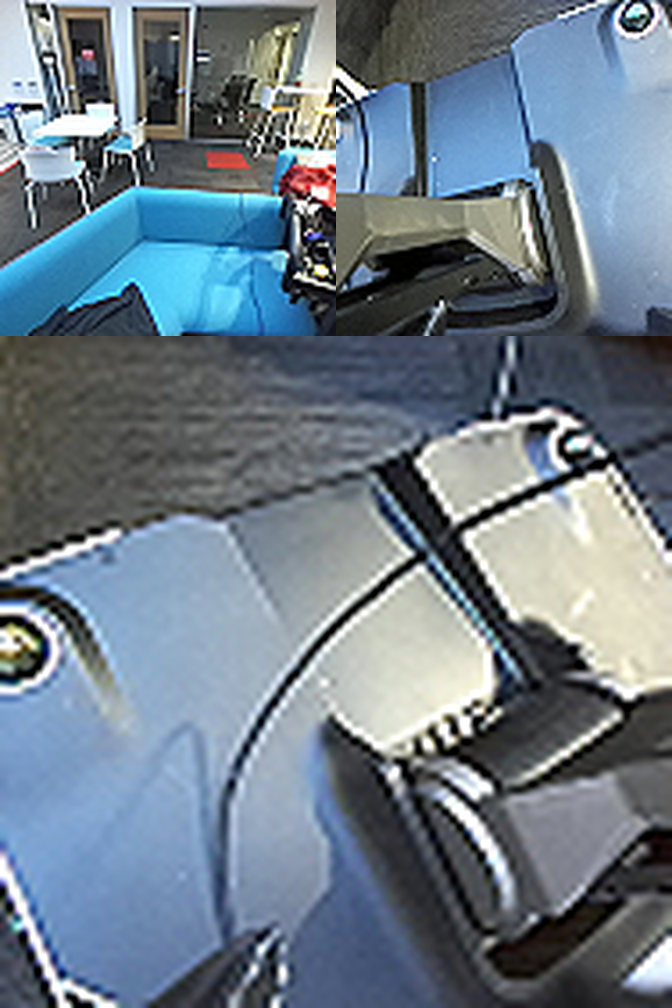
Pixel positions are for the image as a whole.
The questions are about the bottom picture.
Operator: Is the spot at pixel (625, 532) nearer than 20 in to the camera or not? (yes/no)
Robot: No
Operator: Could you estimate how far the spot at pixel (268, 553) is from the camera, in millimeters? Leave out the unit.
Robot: 547
